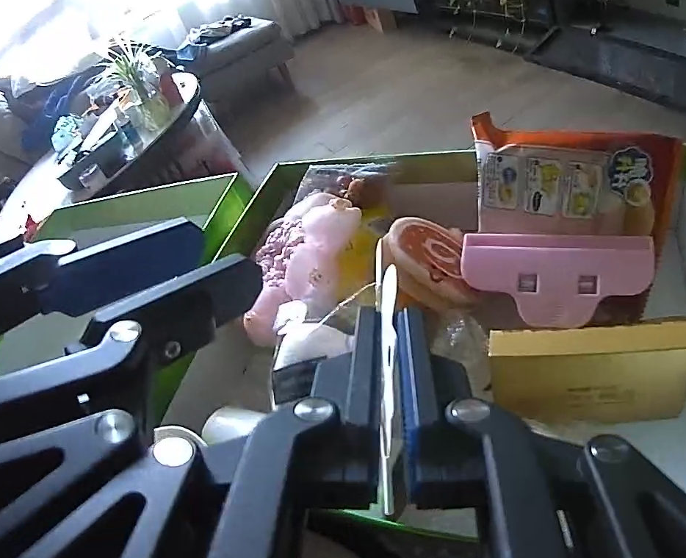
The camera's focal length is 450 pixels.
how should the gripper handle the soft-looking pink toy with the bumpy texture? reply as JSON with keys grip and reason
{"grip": "gentle, low force", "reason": "it looks soft and could get squashed or torn"}
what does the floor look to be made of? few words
wood or wood-look boards
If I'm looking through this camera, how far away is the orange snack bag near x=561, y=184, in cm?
19.5 cm.
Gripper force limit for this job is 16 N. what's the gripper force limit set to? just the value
16 N
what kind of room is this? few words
a home living room
